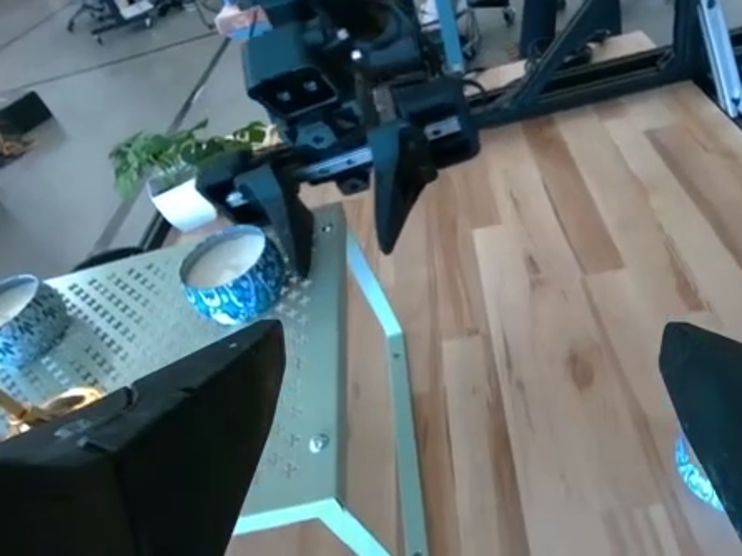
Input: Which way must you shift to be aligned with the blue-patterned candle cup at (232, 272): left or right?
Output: Left
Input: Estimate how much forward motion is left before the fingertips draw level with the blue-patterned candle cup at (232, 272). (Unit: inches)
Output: 8.5 in
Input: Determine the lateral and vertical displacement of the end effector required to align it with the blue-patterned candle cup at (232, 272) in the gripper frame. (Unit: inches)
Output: Left by 5.2 in / down by 2.5 in
